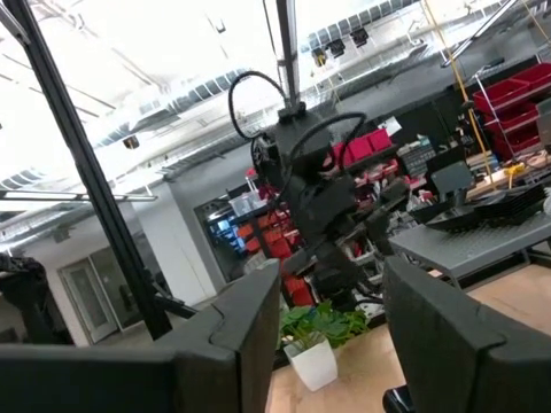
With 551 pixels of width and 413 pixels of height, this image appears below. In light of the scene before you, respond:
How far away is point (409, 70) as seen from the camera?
177.58 inches

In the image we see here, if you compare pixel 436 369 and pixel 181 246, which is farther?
pixel 181 246

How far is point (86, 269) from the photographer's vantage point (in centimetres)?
467.2

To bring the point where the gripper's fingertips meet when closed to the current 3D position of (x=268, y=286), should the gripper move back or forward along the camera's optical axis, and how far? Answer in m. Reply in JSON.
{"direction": "back", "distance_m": 0.023}

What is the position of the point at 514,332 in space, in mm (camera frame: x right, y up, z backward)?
(41, -21, -61)

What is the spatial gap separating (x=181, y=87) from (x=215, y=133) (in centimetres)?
103.5

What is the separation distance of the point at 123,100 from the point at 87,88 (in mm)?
397

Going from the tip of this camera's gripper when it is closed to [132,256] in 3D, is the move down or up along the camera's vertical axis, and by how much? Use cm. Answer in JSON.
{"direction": "down", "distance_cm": 7.7}

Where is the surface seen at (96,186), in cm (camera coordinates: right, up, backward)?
(-33.4, 3.8, -71.4)

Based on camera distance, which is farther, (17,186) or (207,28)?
(17,186)

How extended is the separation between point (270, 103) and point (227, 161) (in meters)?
1.018

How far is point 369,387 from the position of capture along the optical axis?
0.516 metres

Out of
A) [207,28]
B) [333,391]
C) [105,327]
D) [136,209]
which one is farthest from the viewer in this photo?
[136,209]

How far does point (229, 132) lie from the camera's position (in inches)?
188.33

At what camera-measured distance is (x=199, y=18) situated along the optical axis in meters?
3.181

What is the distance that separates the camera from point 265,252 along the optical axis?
265.2 cm

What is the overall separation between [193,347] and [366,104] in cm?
478.4

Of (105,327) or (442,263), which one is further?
(105,327)

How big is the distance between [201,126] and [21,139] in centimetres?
179.6

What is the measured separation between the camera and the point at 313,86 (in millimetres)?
4339

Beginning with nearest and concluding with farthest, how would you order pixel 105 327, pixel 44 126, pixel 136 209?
1. pixel 44 126
2. pixel 105 327
3. pixel 136 209

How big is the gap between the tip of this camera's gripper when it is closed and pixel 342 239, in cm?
34.3

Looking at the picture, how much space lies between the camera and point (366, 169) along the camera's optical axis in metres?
2.200

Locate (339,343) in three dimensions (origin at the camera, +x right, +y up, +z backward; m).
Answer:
(0.116, -0.248, -0.668)

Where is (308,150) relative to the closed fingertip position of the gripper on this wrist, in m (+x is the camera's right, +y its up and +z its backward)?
(0.023, 0.083, -0.319)

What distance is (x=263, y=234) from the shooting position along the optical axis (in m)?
2.669

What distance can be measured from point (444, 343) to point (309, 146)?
368mm
